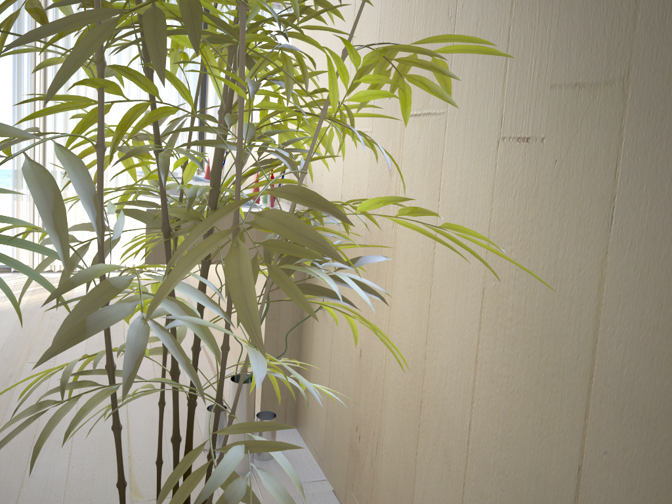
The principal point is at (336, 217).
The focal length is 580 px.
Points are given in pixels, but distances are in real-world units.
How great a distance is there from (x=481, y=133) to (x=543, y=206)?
8.5 inches

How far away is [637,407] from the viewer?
74cm

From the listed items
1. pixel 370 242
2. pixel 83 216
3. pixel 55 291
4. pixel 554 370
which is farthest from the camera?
pixel 83 216

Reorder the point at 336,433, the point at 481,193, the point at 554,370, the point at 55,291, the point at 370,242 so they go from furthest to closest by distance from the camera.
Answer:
the point at 336,433
the point at 370,242
the point at 481,193
the point at 554,370
the point at 55,291

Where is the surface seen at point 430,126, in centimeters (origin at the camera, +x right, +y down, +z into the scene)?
(20, -19, 124)

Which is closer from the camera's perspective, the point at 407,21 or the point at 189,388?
the point at 189,388

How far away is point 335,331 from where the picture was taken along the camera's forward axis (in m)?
1.74

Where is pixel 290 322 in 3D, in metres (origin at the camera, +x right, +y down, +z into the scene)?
(-0.16, 0.37, 2.01)

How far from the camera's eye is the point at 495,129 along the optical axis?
3.36ft

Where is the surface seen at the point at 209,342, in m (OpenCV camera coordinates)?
(-0.13, 0.13, 0.61)

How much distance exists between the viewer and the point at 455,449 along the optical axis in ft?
3.68

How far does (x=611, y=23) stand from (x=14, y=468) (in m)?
1.90

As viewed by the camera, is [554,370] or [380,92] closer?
[380,92]

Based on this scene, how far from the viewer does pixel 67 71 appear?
404 millimetres

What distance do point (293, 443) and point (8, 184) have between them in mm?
13267

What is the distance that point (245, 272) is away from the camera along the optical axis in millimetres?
458

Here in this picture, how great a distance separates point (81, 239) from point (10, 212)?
10594 mm

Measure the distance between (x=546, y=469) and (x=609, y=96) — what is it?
56 cm

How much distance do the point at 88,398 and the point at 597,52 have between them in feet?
6.93

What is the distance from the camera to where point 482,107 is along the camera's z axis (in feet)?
3.48

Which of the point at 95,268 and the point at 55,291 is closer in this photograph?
the point at 55,291

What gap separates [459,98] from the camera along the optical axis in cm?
113

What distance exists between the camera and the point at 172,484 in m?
0.68
